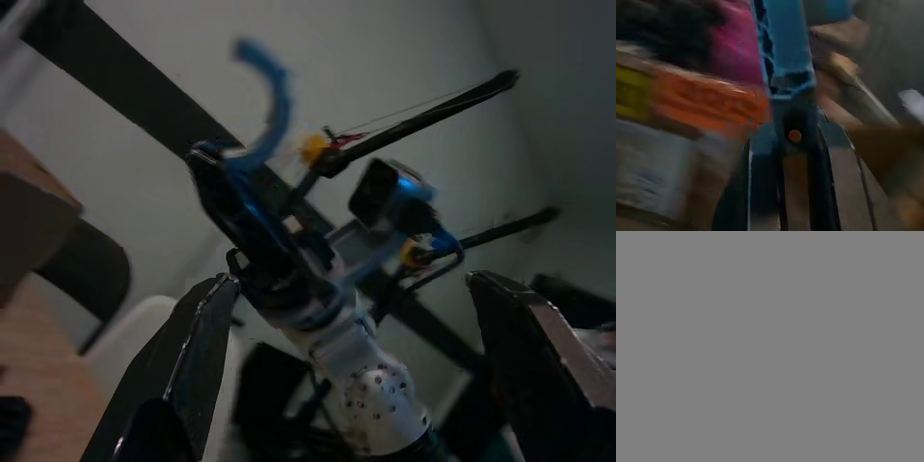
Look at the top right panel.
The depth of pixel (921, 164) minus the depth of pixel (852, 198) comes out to 28cm.
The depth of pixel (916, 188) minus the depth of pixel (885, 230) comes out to 28cm.
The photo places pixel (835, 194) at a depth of 8cm.
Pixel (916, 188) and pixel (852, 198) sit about 29cm from each other.
